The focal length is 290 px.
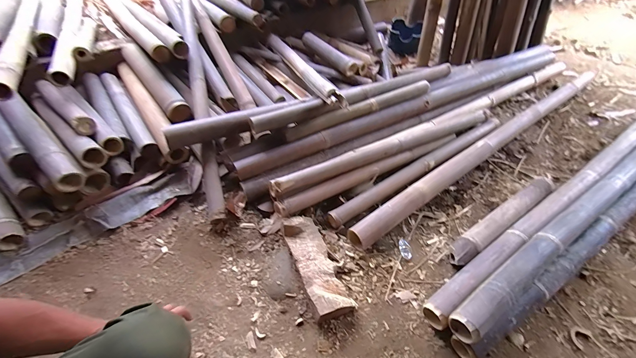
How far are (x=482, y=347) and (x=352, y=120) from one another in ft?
2.523

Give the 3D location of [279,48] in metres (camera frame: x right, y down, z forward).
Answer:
(-0.187, -0.632, 1.417)

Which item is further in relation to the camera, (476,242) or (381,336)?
(476,242)

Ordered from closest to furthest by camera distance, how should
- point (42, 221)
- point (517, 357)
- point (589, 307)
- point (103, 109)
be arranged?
point (517, 357), point (589, 307), point (42, 221), point (103, 109)

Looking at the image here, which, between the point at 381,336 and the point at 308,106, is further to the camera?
the point at 308,106

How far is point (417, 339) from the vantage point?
0.696m

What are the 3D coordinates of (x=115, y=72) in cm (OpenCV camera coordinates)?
(-85.0, -45.0, 123.2)

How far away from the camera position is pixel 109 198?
91.6 centimetres

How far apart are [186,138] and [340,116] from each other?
51.3 centimetres

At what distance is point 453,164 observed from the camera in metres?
1.019

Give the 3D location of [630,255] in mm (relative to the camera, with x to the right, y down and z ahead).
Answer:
(935, 228, 875)

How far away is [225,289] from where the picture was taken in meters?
0.773

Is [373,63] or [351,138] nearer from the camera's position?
[351,138]

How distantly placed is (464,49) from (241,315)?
62.49 inches

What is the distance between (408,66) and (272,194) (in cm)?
118.8

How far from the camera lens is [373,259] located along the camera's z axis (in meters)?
0.827

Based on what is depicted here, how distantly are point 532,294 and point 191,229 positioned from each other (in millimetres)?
922

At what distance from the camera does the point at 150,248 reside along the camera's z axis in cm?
84.2

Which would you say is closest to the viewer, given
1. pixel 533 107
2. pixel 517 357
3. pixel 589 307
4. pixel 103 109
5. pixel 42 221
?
pixel 517 357

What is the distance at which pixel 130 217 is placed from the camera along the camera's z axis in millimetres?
897

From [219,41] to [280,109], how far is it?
1.892 feet

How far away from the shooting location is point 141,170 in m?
0.982

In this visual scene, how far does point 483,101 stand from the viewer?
130.5 centimetres
